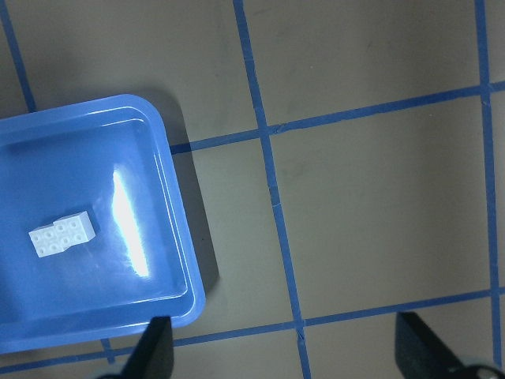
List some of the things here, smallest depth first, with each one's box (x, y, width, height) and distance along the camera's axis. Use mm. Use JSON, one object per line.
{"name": "blue plastic tray", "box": [0, 95, 204, 258], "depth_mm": 413}
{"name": "white block", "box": [53, 212, 42, 36], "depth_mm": 414}
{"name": "white block", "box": [29, 225, 36, 32], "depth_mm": 416}

